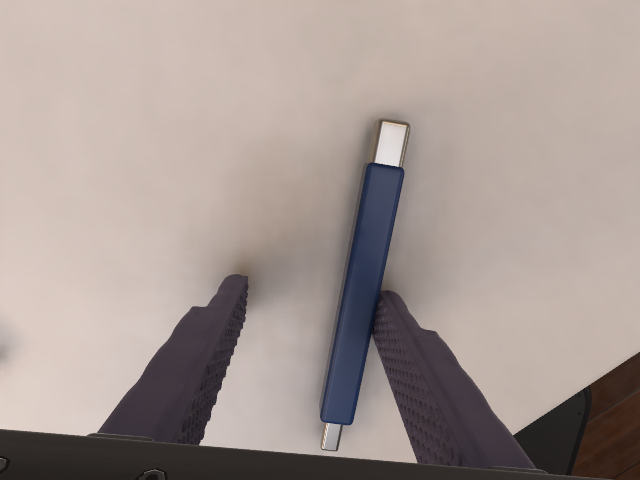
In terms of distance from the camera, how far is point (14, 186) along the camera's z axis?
0.19 meters

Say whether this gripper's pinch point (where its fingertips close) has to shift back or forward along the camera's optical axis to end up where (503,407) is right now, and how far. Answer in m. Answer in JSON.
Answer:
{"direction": "forward", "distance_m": 0.023}

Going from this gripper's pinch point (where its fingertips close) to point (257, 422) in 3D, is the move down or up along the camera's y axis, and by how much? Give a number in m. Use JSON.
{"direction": "down", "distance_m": 0.069}

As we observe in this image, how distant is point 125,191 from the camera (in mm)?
196

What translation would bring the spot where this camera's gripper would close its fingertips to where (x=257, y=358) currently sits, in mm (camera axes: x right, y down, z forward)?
(-29, 30, 12)

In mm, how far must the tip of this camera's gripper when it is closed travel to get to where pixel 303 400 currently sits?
59

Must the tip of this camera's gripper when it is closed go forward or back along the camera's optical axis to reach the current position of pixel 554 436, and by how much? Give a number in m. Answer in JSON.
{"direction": "forward", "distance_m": 0.768}

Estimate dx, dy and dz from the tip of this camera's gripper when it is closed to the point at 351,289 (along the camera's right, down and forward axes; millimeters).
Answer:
(19, -9, -12)

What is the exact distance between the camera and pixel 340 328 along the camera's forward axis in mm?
198

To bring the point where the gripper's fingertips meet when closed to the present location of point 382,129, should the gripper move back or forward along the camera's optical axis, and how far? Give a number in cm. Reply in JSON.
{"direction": "back", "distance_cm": 2.5}

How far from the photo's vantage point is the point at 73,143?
0.19 m

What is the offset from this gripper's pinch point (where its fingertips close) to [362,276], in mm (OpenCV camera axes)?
(25, -16, -13)

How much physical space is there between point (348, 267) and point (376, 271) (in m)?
0.01

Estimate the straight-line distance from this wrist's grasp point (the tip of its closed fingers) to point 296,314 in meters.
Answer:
0.01

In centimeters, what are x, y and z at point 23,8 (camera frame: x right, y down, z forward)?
(-13.0, -10.1, 17.7)

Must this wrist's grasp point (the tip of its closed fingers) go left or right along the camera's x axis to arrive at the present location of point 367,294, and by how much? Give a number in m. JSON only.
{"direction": "right", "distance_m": 0.027}

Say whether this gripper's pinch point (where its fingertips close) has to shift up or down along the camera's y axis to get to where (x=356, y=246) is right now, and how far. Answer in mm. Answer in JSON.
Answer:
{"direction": "up", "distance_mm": 30}

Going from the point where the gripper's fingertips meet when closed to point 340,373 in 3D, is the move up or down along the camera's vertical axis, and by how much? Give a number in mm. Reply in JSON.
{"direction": "down", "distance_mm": 34}

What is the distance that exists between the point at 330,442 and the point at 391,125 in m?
0.17
